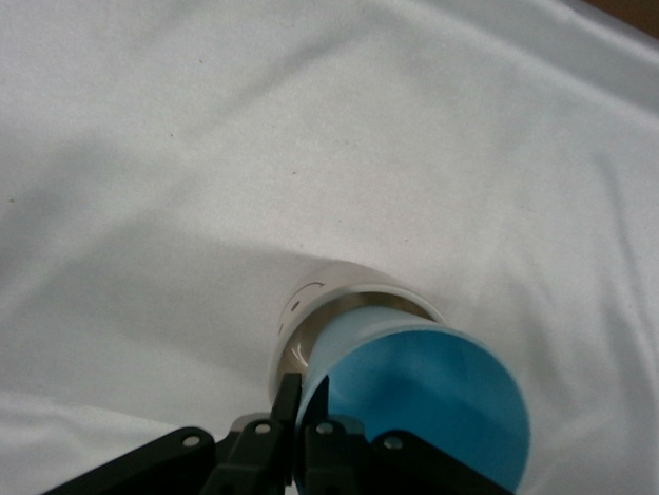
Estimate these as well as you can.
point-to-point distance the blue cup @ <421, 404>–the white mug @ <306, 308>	7 cm
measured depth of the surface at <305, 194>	26 cm
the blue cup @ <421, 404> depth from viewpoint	19 cm
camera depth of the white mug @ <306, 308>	21 cm
